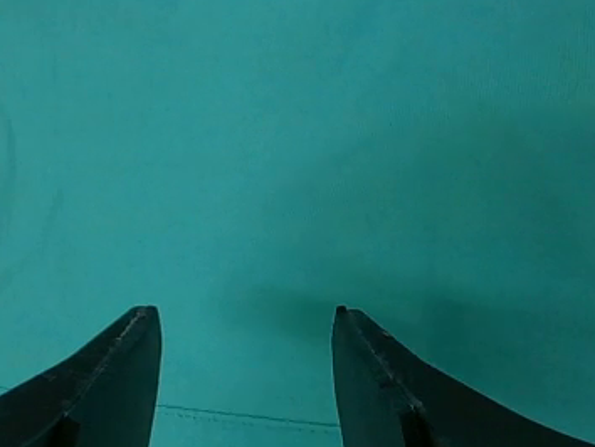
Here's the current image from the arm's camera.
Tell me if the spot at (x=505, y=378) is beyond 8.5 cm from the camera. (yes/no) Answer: Yes
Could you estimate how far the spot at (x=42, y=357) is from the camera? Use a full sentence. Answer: The spot at (x=42, y=357) sits 21 cm from the camera.
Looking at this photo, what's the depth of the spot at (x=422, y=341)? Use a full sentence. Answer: Seen from the camera, the spot at (x=422, y=341) lies at a depth of 18 cm.
